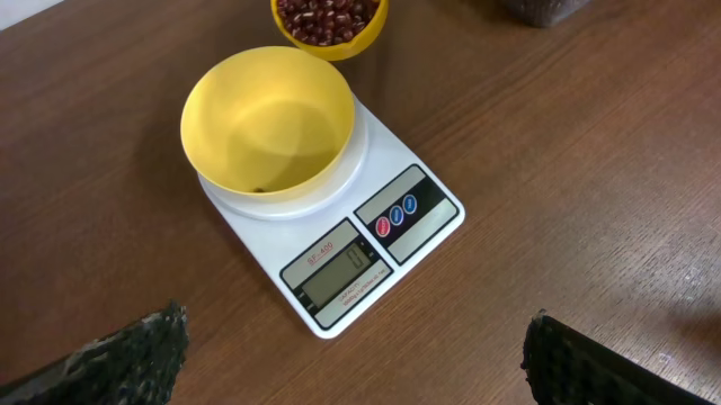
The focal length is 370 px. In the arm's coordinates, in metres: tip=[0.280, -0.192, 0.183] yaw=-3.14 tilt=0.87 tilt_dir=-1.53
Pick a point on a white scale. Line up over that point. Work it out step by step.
White scale: at (336, 242)
Spot straight below the gripper: (369, 351)
Offset right in the image: about -0.025 m
Offset up in the image: about 0.077 m
Image right, in the arm's axes = (cos(yaw), sin(yaw)) = (cos(-3.14), sin(-3.14)) = (-1.000, -0.002)
Image up, in the arm's axes = (-sin(yaw), cos(yaw)) = (0.002, -1.000)
Move = offset right * image right + offset up * image up = -0.025 * (-1.000, -0.002) + 0.077 * (0.002, -1.000) = (0.025, -0.077) m
Goal = tip + move = (0.280, -0.192) + (0.025, -0.077) = (0.305, -0.269) m
Distance to move = sqrt(0.025^2 + (-0.077)^2) = 0.081 m
Lined up to begin with (within 0.02 m)? 0.081 >= 0.02, so no
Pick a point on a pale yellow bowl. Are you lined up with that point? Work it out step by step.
Pale yellow bowl: at (268, 113)
Spot straight below the gripper: (369, 351)
Offset right in the image: about -0.083 m
Offset up in the image: about 0.180 m
Image right, in the arm's axes = (cos(yaw), sin(yaw)) = (cos(-3.14), sin(-3.14)) = (-1.000, -0.002)
Image up, in the arm's axes = (-sin(yaw), cos(yaw)) = (0.002, -1.000)
Move = offset right * image right + offset up * image up = -0.083 * (-1.000, -0.002) + 0.180 * (0.002, -1.000) = (0.083, -0.180) m
Goal = tip + move = (0.280, -0.192) + (0.083, -0.180) = (0.363, -0.372) m
Distance to move = sqrt(0.083^2 + (-0.180)^2) = 0.198 m
Lined up (within 0.02 m)? 0.198 >= 0.02, so no
